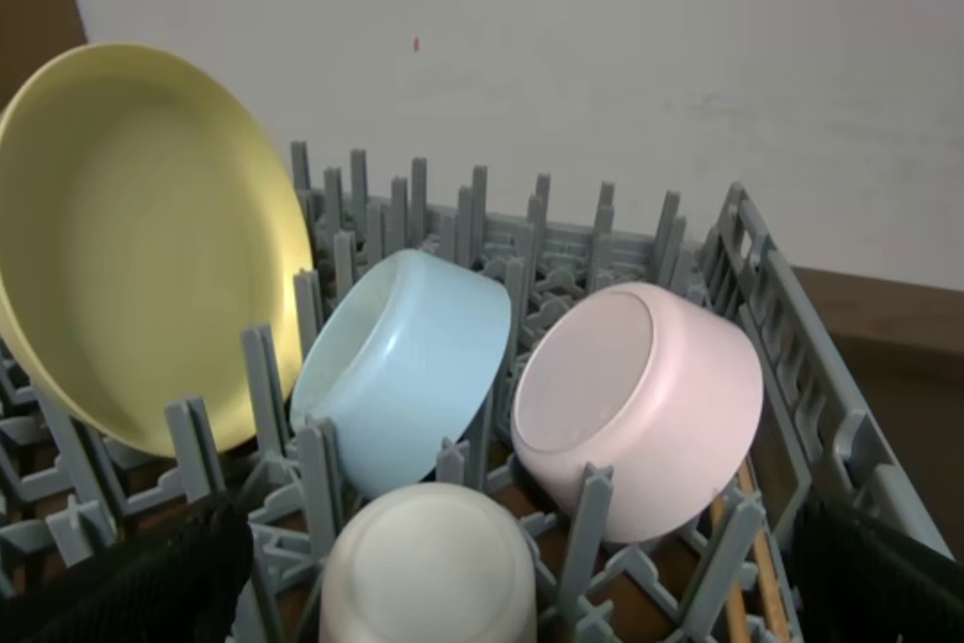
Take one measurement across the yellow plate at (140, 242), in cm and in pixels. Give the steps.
True size ≈ 17.0 cm
Edges: (141, 47), (141, 449)
Size in the image = 449 − 47 = 402 px
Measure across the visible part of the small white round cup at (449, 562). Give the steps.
True size ≈ 5.5 cm
Edges: (327, 562), (531, 562)
Size in the image = 531 − 327 = 204 px
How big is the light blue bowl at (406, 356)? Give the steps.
True size ≈ 9.6 cm
Edges: (341, 462), (463, 269)
Size in the image = √((463 − 341)² + (462 − 269)²) = 228 px
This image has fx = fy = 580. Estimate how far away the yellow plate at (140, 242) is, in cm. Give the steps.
Distance = focal length × true size / size in the image = 580 × 17.0 / 402 = 24.5 cm
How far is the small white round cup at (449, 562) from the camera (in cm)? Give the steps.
Distance = focal length × true size / size in the image = 580 × 5.5 / 204 = 15.6 cm
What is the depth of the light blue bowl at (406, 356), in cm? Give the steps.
Distance = focal length × true size / size in the image = 580 × 9.6 / 228 = 24.4 cm
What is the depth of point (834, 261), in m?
0.580
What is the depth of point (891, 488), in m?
0.203
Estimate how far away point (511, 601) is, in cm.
15.2
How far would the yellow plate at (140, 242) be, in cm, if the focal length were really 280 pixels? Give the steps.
Distance = focal length × true size / size in the image = 280 × 17.0 / 402 = 11.8 cm
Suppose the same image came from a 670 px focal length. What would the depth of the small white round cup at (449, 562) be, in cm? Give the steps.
Distance = focal length × true size / size in the image = 670 × 5.5 / 204 = 18.1 cm
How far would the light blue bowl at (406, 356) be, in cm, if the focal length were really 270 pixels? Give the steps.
Distance = focal length × true size / size in the image = 270 × 9.6 / 228 = 11.4 cm
